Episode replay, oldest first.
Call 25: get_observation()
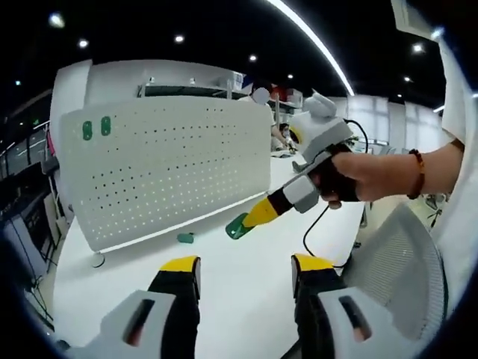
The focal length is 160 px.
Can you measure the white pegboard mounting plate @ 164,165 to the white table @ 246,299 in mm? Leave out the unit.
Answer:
359
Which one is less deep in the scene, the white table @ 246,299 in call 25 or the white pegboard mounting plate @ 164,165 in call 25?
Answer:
white table
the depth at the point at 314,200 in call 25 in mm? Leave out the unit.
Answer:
163
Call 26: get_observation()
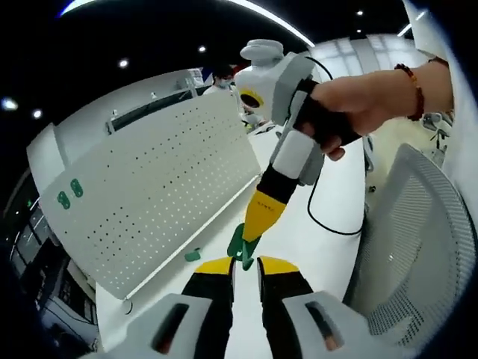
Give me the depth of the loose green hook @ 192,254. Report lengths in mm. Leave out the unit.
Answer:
355
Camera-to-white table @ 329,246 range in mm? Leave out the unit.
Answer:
249
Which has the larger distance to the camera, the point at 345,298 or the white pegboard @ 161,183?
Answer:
white pegboard @ 161,183
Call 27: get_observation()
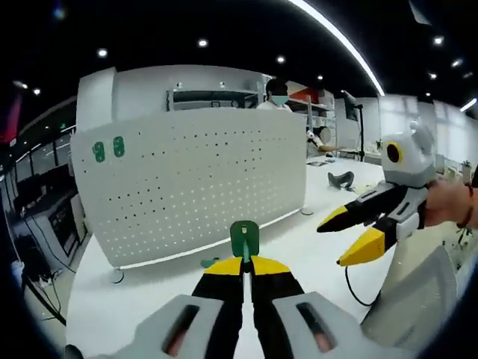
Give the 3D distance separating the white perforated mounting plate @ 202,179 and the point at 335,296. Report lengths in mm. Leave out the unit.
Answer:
408
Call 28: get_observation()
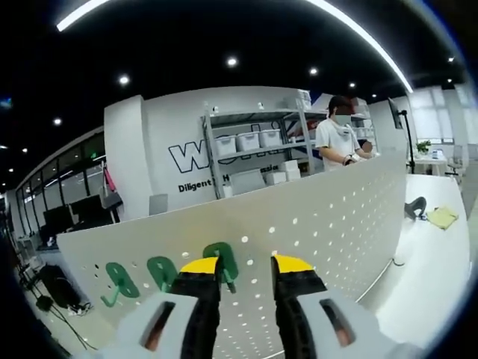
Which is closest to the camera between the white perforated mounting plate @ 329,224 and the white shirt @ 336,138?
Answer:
white perforated mounting plate
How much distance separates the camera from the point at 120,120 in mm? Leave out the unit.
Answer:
1739
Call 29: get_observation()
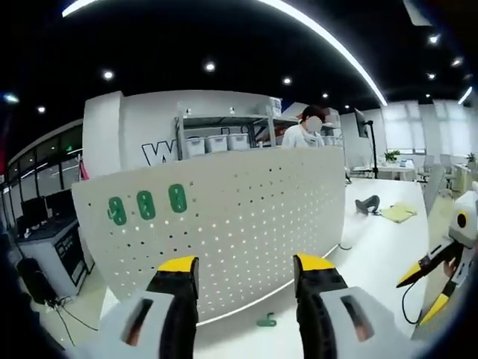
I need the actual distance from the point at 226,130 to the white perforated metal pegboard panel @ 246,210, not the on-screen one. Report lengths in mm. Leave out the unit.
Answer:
2780
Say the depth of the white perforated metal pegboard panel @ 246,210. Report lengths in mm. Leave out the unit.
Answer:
291
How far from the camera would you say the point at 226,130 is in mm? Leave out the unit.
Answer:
2848
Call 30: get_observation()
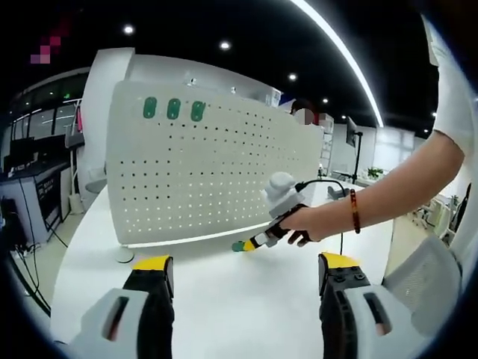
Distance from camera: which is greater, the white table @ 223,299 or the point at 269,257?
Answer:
point at 269,257
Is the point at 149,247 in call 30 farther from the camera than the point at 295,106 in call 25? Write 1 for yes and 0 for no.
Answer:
0
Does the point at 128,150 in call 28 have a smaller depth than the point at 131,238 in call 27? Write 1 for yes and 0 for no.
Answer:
0
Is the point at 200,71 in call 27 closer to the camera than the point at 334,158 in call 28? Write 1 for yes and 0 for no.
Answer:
0
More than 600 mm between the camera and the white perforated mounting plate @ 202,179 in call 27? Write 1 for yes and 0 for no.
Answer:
0
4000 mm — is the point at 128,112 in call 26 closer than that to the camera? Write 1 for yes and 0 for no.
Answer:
1
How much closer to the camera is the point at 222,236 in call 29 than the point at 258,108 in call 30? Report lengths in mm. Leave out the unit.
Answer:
115
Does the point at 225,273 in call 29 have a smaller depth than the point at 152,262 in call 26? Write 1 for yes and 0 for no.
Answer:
1
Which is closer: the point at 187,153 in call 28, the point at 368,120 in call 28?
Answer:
point at 187,153 in call 28
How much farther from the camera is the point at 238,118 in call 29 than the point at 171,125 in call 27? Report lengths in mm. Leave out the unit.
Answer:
2157
